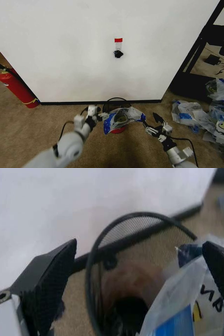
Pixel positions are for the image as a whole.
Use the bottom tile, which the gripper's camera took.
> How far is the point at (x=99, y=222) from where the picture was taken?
482 millimetres.
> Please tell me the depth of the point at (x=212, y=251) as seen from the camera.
105 millimetres.
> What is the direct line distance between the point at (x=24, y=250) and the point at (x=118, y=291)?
290 millimetres.
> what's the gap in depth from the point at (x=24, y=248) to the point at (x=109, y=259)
162 millimetres.
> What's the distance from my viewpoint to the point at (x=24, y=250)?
418 millimetres.
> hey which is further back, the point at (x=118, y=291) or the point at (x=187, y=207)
The point at (x=187, y=207).
